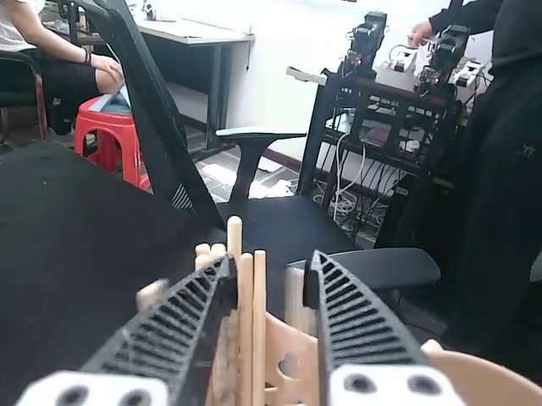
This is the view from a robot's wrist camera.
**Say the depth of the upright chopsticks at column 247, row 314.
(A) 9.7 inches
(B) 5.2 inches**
(B)

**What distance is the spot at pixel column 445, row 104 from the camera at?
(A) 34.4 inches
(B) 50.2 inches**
(A)

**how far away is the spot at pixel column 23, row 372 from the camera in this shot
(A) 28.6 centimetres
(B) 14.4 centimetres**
(A)

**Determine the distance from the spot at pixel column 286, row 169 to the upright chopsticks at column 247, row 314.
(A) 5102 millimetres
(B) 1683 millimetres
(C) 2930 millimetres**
(B)

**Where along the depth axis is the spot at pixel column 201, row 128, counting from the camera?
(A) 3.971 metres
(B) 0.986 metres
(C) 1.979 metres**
(C)

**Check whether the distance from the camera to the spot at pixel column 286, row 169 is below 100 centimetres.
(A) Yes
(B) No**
(B)

